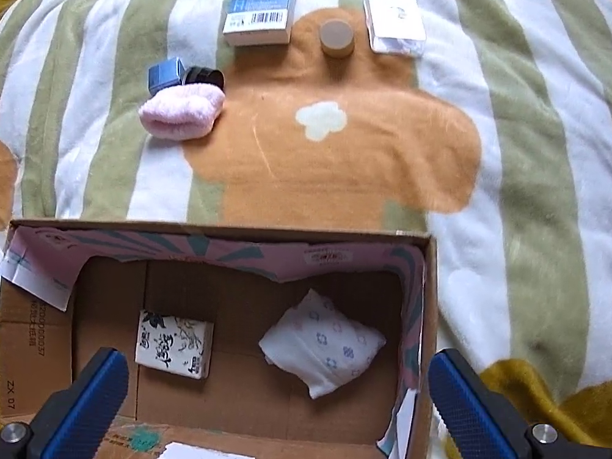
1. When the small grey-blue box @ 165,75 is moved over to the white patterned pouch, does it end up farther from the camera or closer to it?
closer
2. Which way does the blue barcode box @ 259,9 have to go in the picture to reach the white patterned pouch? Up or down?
down
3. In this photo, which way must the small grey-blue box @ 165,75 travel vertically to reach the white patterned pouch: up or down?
down
